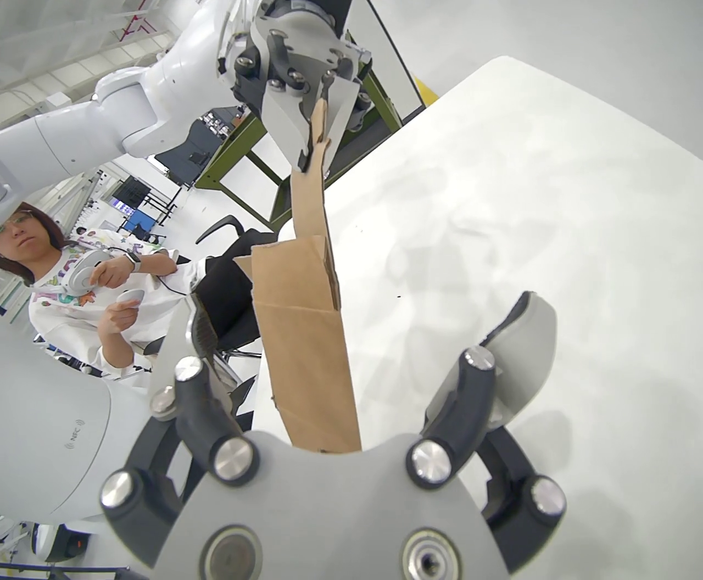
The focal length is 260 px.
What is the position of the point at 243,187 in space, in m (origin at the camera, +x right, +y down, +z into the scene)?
(-1.251, -1.063, 3.112)

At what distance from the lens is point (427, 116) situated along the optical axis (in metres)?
0.477

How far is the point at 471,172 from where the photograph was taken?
0.349 metres

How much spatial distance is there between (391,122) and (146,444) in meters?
0.805

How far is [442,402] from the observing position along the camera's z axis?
0.074 metres

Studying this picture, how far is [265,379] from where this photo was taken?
0.438m

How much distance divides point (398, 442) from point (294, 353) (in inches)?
3.80

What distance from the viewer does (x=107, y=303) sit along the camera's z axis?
0.729 metres

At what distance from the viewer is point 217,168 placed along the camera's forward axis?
2.840 ft

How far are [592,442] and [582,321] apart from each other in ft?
0.301

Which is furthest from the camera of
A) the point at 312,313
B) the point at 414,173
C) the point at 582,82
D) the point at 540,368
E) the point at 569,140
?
the point at 582,82

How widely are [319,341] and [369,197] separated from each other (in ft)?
1.277

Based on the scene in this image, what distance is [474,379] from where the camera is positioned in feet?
0.234

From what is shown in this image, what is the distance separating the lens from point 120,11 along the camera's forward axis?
3.969 meters

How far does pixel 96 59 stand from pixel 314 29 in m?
6.741

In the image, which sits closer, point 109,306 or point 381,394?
point 381,394

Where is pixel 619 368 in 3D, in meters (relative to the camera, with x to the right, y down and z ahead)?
(0.202, 0.069, 0.175)

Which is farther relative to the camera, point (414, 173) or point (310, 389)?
point (414, 173)

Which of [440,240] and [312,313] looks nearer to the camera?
[312,313]

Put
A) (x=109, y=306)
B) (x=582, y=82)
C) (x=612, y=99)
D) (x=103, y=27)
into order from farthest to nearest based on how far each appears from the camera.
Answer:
(x=103, y=27) → (x=582, y=82) → (x=612, y=99) → (x=109, y=306)

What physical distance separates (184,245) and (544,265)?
3696 mm

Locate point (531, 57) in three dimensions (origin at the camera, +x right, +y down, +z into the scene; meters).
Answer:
(0.879, -1.031, 1.135)

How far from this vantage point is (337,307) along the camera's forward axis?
4.94 inches
